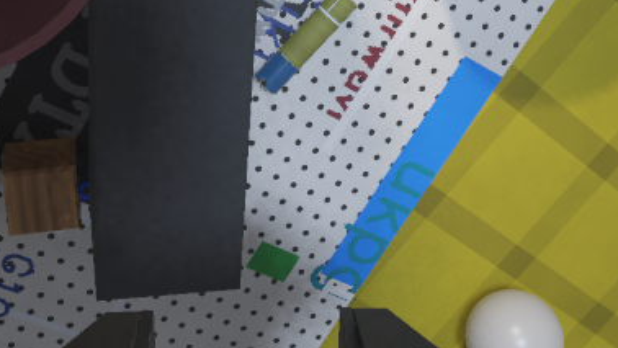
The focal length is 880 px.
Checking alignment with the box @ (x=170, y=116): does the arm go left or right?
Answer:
left
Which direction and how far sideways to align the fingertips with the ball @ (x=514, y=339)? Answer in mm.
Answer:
right: 106
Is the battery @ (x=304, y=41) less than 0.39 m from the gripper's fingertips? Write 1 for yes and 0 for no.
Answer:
1
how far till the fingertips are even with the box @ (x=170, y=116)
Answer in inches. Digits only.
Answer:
4
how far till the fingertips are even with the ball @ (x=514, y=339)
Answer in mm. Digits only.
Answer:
158
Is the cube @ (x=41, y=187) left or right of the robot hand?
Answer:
left
